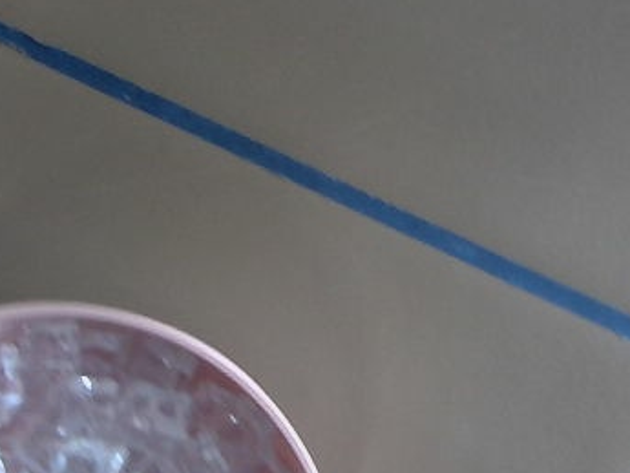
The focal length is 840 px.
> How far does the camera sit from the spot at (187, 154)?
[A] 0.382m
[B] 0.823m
A
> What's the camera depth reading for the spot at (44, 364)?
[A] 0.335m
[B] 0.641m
A
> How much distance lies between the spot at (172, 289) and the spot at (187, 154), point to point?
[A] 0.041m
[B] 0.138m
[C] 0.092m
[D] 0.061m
D
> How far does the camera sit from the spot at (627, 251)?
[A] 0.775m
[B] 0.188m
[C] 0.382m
C
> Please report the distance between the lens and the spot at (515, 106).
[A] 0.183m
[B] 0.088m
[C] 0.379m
C
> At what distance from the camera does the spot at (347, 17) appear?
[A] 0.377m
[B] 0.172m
A
